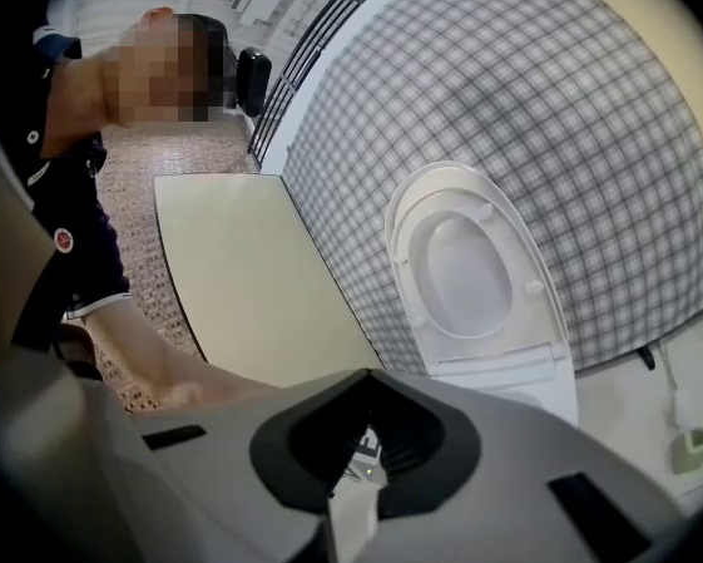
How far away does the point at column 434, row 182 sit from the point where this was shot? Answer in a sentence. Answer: Seen from the camera, the point at column 434, row 182 lies at a depth of 400 millimetres.
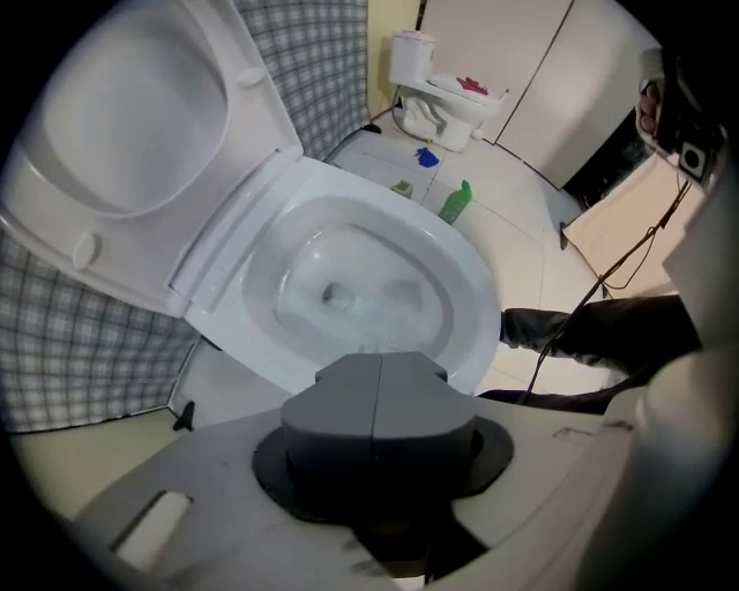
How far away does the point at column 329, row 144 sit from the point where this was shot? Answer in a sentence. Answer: Seen from the camera, the point at column 329, row 144 lies at a depth of 698 millimetres.
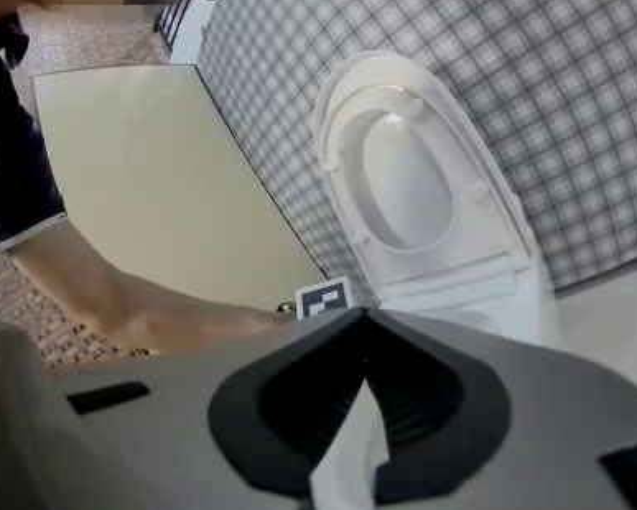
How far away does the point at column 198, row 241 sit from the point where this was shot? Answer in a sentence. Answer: Seen from the camera, the point at column 198, row 241 lies at a depth of 1027 millimetres.
